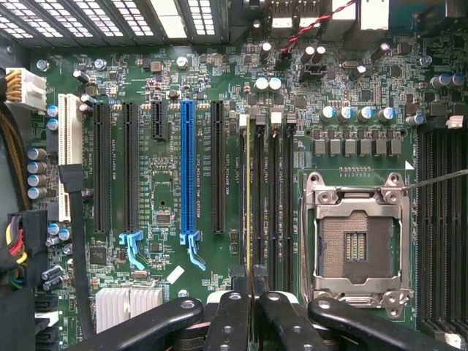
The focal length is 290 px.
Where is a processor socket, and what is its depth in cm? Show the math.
Pixel: (356, 235)
Opposite edges: (300, 244), (409, 245)
Span in pixels = sqrt((409 - 300)^2 + (245 - 244)^2) = 109 px
Physical span ≈ 7.6 cm
Depth = focal length * physical span / span in pixels = 290 * 7.6 / 109 = 20.2 cm
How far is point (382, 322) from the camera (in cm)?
9.1
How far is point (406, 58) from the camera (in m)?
0.20
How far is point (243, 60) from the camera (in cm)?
20.3
